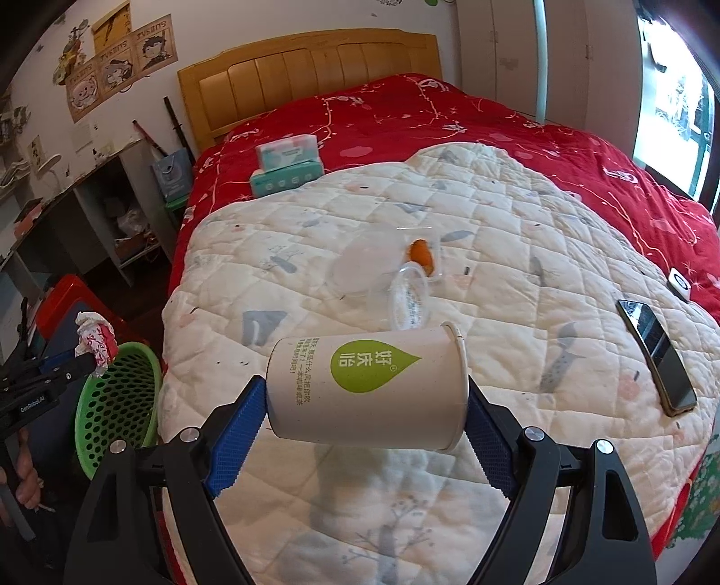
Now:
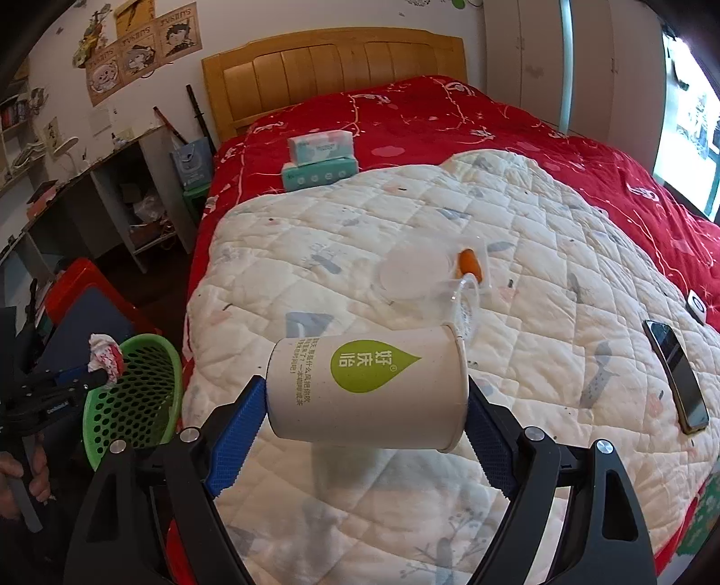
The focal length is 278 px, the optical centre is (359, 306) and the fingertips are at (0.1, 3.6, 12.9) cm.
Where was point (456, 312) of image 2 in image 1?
[397, 300]
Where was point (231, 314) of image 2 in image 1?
[196, 316]
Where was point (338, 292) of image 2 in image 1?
[293, 290]
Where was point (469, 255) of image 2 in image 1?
[420, 245]
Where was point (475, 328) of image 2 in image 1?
[426, 316]
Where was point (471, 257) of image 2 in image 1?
[423, 247]
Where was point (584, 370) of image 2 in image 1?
[546, 353]
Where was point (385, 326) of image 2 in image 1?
[336, 319]
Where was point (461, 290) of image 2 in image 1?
[404, 279]
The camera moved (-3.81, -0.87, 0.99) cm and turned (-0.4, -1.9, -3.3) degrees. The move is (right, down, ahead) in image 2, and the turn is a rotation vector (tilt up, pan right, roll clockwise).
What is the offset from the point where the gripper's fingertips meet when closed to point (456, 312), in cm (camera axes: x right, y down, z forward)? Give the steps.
Match in image 1: (397, 300)
Lens distortion: too large to triangulate
Depth ≈ 23.3 cm
Right of the camera ≈ 8.5 cm
Down from the camera ≈ 0.5 cm
From the fingertips = (right, down, depth) − fingertips = (8.5, 0.5, 23.3) − (0.1, 3.6, 12.9) = (8.4, -3.1, 10.4) cm
Is that point where the fingertips would close? no
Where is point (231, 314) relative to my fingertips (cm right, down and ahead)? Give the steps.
Match in image 1: (196, 316)
Lens distortion: too large to triangulate
Depth ≈ 26.3 cm
Right of the camera ≈ -13.2 cm
Down from the camera ≈ 0.8 cm
From the fingertips = (right, down, depth) − fingertips = (-13.2, 0.8, 26.3) − (0.1, 3.6, 12.9) = (-13.3, -2.8, 13.4) cm
Is that point where the fingertips would close? no
